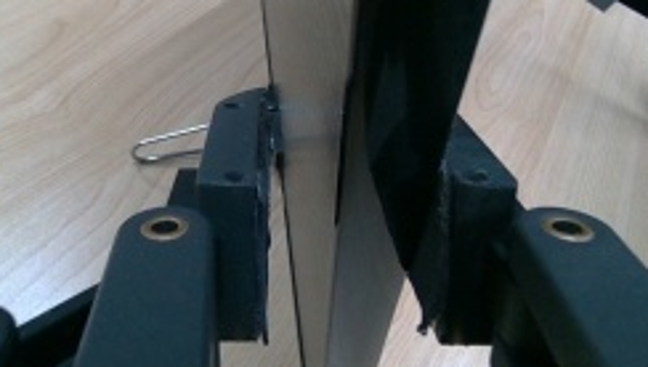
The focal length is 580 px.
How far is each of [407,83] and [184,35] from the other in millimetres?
291

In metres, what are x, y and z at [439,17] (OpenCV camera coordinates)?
(0.012, -0.017, 0.060)

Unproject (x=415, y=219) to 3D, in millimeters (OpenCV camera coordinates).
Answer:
(13, 5, 84)

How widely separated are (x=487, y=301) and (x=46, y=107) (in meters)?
0.248

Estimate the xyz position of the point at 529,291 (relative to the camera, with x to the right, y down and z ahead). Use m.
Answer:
(0.024, 0.013, 0.073)

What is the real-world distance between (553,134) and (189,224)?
1.206 ft

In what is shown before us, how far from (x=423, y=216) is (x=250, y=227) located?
24 mm

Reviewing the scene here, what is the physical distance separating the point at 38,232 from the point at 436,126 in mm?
211

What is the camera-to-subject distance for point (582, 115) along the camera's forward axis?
42.4 centimetres

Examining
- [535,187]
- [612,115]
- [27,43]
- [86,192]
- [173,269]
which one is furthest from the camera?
[612,115]

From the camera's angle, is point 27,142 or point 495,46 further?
point 495,46

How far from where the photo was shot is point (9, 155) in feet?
0.811

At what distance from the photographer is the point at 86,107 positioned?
0.277 m

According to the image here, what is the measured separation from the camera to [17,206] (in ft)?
0.773

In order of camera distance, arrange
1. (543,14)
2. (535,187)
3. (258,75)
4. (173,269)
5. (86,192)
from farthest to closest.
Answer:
(543,14) > (535,187) > (258,75) > (86,192) > (173,269)

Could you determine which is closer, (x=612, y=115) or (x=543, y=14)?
(x=612, y=115)

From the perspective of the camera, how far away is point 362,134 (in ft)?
0.238

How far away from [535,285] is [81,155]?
0.771 ft

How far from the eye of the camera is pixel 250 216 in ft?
0.270

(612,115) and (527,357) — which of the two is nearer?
(527,357)

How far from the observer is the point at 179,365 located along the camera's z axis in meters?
0.054

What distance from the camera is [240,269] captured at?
0.275ft

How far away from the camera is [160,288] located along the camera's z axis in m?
0.063
